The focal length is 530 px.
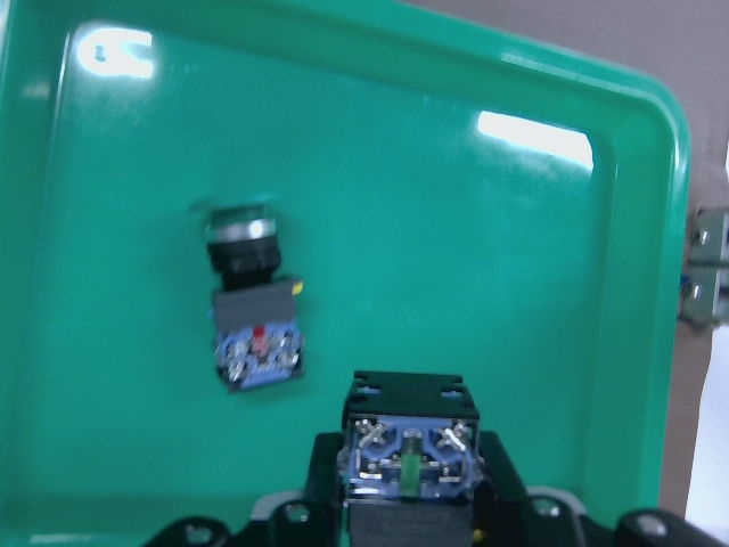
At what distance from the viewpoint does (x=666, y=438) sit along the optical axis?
1.036 feet

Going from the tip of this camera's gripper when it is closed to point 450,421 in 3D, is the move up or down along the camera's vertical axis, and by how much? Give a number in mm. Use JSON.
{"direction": "up", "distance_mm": 21}

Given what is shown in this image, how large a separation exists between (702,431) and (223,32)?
35.0cm

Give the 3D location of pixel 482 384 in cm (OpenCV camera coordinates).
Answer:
(5.8, 6.0, 27.6)

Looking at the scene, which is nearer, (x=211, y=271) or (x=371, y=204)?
(x=211, y=271)

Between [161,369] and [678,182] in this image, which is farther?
[678,182]

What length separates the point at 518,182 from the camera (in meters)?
0.280

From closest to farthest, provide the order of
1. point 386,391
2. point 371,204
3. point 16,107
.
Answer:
point 386,391 < point 16,107 < point 371,204

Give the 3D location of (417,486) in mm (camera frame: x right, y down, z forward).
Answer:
(12, 55, 133)

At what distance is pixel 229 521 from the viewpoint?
0.787 ft

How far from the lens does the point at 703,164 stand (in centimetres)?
31.9

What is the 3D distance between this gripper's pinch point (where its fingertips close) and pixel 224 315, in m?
0.096

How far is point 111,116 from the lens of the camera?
0.729 feet

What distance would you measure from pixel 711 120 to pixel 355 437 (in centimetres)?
31.1

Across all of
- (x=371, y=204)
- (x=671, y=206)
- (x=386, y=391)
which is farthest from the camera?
(x=671, y=206)

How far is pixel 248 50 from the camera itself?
0.237 meters

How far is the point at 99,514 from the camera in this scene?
0.735 ft

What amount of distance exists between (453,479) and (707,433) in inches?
10.72

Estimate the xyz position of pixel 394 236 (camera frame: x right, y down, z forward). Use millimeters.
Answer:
(12, -17, 260)

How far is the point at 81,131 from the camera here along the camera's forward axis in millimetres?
219

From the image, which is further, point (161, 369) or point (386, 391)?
point (161, 369)

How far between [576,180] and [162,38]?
220 mm

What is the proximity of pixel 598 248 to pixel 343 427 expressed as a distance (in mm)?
213

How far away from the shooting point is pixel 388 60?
0.242 meters

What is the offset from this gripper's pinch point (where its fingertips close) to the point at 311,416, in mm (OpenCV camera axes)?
(-39, 10, 91)

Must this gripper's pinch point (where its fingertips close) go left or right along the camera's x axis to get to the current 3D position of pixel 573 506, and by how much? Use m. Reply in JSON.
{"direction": "right", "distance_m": 0.034}

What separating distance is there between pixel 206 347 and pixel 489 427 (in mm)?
151
